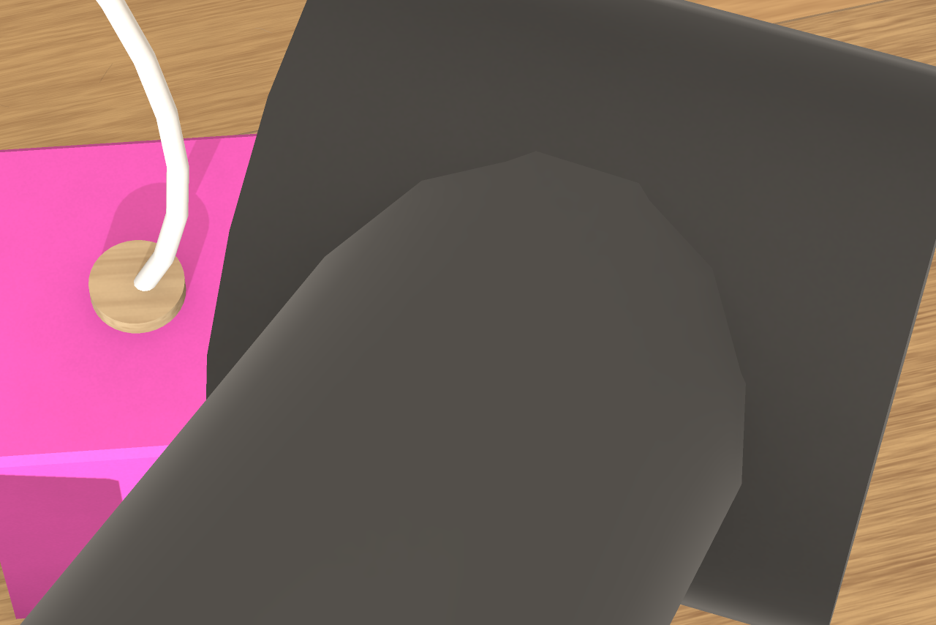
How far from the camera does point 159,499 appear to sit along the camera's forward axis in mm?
371

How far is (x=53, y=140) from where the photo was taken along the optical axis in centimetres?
146.9

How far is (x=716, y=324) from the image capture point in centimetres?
43.3

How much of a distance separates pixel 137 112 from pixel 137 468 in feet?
2.27

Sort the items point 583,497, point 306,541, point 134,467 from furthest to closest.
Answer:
point 134,467
point 583,497
point 306,541

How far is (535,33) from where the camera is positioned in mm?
453

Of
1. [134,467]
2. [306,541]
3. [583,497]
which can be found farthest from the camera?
[134,467]

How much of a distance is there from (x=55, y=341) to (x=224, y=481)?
43.6cm

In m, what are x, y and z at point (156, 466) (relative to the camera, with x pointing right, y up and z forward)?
(-0.038, -0.019, 0.392)

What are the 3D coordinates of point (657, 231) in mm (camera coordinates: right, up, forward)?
(25, 11, 434)

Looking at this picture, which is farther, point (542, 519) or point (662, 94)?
point (662, 94)

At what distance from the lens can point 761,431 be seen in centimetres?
43.8

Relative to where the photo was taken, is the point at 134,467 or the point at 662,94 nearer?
the point at 662,94

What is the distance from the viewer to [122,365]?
79.6 centimetres

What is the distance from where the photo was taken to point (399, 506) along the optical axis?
1.198 ft

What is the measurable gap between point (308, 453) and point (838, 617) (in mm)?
515

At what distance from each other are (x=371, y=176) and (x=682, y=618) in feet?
1.45

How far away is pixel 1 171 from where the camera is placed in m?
0.82

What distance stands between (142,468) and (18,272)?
2.41 inches

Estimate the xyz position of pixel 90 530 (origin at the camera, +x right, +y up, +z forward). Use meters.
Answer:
(-0.096, -0.056, 0.820)

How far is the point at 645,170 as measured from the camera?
44.1cm

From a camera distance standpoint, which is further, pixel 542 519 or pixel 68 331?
pixel 68 331

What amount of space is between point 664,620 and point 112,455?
39.4cm
